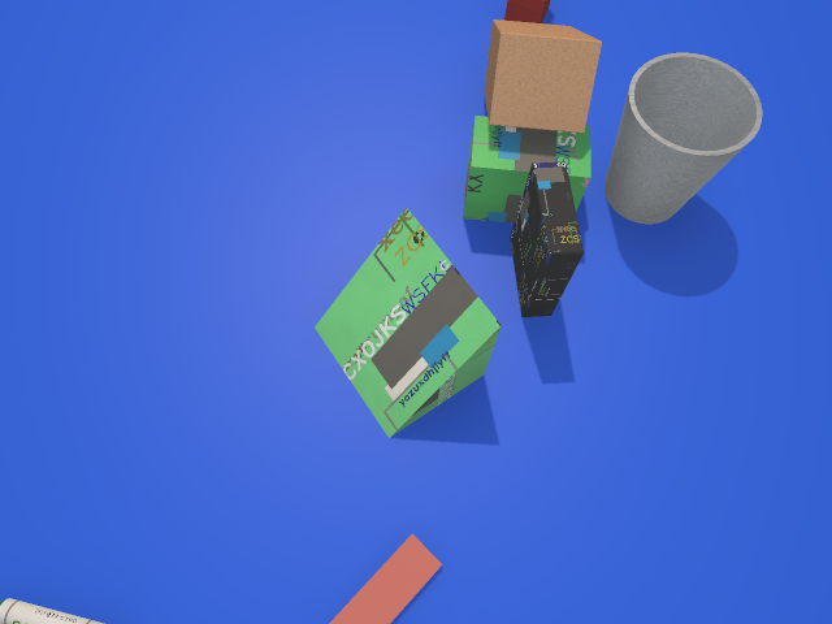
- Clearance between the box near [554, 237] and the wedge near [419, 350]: 0.04 m
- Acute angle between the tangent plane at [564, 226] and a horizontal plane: 0 degrees
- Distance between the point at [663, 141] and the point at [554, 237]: 0.08 m
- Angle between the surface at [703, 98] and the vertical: 8 degrees
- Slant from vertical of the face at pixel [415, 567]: 90 degrees
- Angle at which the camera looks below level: 66 degrees
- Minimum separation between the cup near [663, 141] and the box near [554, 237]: 0.05 m
